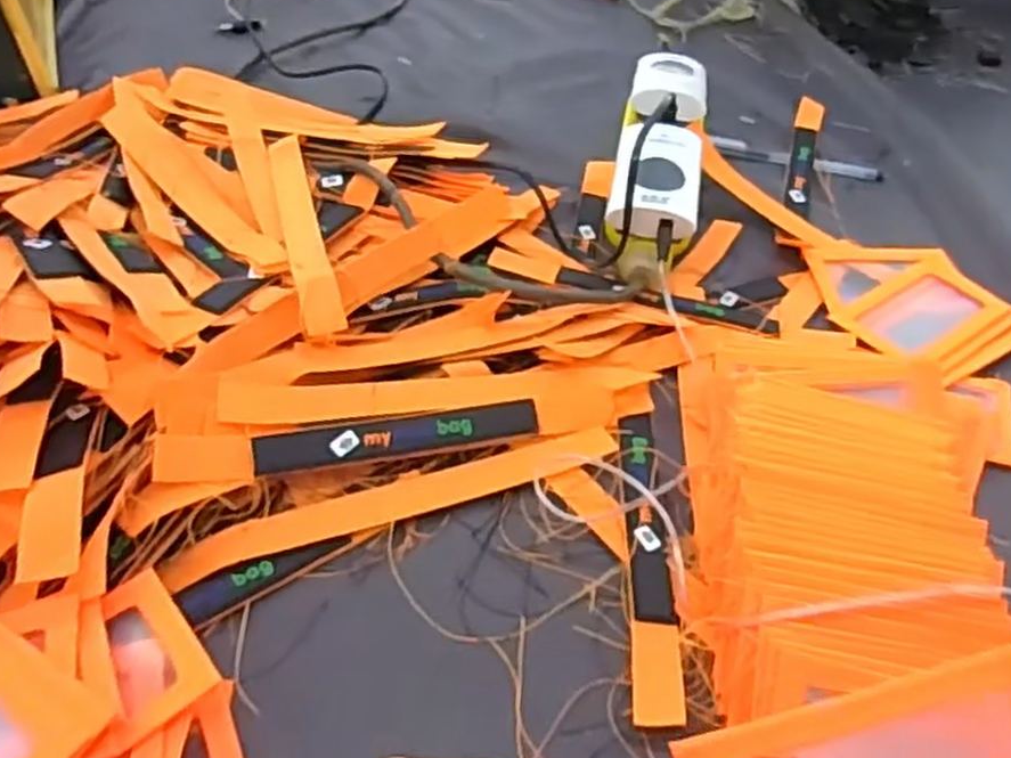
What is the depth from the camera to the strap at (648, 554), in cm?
41.1
